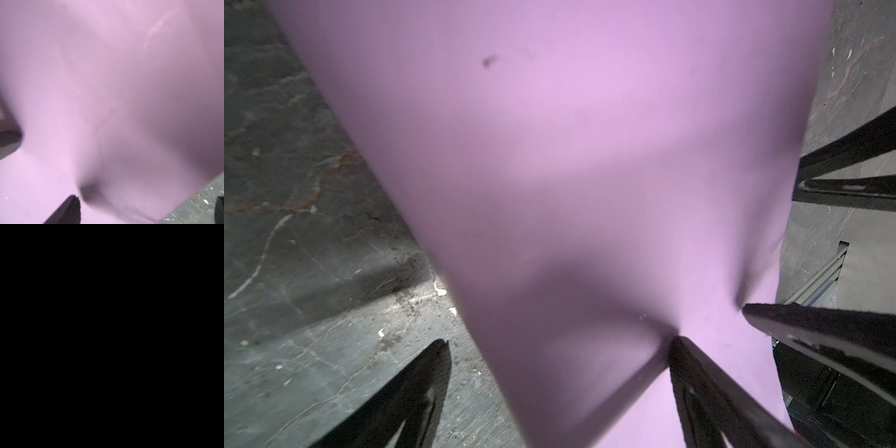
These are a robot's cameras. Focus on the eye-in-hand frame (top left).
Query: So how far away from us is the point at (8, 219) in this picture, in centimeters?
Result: 16.0 cm from the camera.
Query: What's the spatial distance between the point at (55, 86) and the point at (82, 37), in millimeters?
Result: 22 mm or so.
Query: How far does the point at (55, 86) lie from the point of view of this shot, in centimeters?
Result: I'd estimate 6.5 cm.
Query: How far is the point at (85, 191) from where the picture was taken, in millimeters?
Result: Estimated at 98 mm.
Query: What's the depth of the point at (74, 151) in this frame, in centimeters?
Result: The depth is 8.5 cm.
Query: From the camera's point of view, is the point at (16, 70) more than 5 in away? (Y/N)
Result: N
